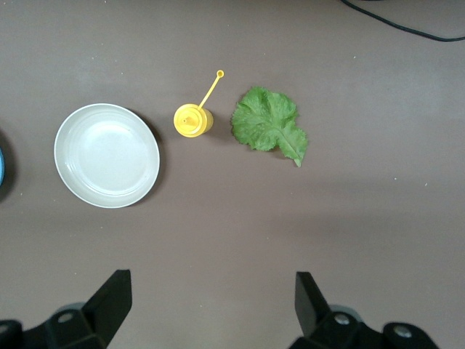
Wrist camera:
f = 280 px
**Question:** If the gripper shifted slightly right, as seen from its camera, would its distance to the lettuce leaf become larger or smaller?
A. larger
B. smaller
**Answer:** B

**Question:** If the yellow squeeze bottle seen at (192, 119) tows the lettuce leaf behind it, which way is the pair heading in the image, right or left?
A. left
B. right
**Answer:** A

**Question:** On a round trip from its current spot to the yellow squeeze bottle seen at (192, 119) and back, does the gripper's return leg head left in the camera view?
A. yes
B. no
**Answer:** B

